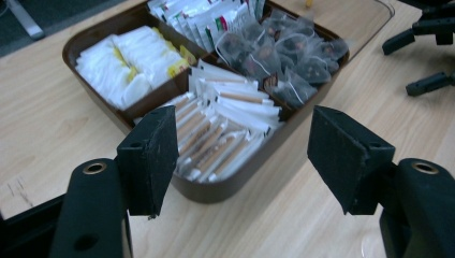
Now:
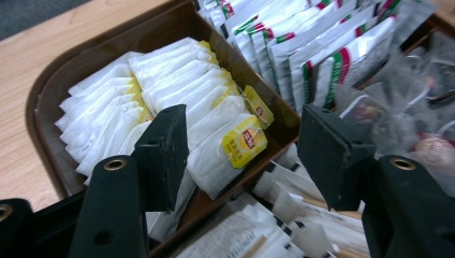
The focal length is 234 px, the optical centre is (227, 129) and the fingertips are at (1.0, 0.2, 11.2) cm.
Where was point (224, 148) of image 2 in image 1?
[169, 74]
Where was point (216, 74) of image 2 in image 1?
[163, 42]
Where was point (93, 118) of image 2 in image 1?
[95, 65]
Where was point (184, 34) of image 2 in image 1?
[142, 24]
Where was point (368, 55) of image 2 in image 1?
[237, 20]
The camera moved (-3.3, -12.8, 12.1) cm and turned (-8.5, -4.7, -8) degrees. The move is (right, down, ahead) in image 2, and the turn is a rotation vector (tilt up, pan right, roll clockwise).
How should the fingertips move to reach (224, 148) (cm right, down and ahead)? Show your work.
In image 1: (169, 74)
Lens distortion: small
Corrected for the turn = (169, 74) rotated by (8.5, 4.7, 8) degrees = (198, 30)
Parallax in y = 30 - 148 = -118 px
Pixels from centre = 30 - 129 = -99 px
Depth = (focal length × move down - pixels from centre × move ahead) / parallax = (234 × (-12.8) - (-99) × 12.1) / (-118) = (-2995.2 - (-1197.9)) / (-118) = -1797.3 / (-118) = 15.2 cm
Right of the camera = (x - centre x) × depth / focal length = (224 - 227) × 15.2 / 234 = -0.2 cm
Down from the camera = (y - centre y) × depth / focal length = (148 - 129) × 15.2 / 234 = 1.2 cm
Offset = (right, down, depth) - fingertips = (-0.2, 1.2, 15.2) - (1.0, 0.2, 11.2) = (-1.2, 1.0, 4.0) cm
Between the fingers? no
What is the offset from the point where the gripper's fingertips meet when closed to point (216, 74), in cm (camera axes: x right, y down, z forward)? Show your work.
In image 1: (163, 42)
Lens distortion: small
Corrected for the turn = (163, 42) rotated by (8.5, 4.7, 8) degrees = (195, -6)
Parallax in y = -6 - 74 = -80 px
Pixels from centre = -6 - 129 = -135 px
Depth = (focal length × move down - pixels from centre × move ahead) / parallax = (234 × (-12.8) - (-135) × 12.1) / (-80) = (-2995.2 - (-1633.5)) / (-80) = -1361.7 / (-80) = 17.0 cm
Right of the camera = (x - centre x) × depth / focal length = (216 - 227) × 17.0 / 234 = -0.8 cm
Down from the camera = (y - centre y) × depth / focal length = (74 - 129) × 17.0 / 234 = -4.0 cm
Offset = (right, down, depth) - fingertips = (-0.8, -4.0, 17.0) - (1.0, 0.2, 11.2) = (-1.8, -4.2, 5.8) cm
Between the fingers? no
